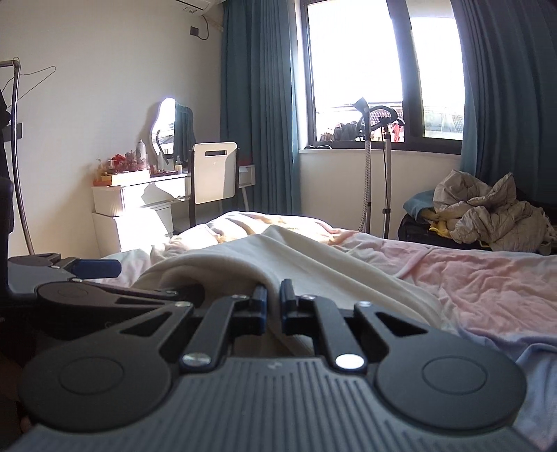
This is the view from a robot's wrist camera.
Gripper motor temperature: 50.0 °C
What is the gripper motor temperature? The gripper motor temperature is 50.0 °C.
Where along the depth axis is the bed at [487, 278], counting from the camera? Its depth is about 37 centimetres.
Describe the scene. A dark robotic gripper is in the foreground, in front of a pale piece of fabric spread over a bed. Behind it is a bright room with a large window, long curtains and a white vanity with a chair. More bedding or clothing is heaped on the far right.
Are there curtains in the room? Yes, long blue-grey curtains hang beside the window.
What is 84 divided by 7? 84 divided by 7 is 12.
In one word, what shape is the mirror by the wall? Oval
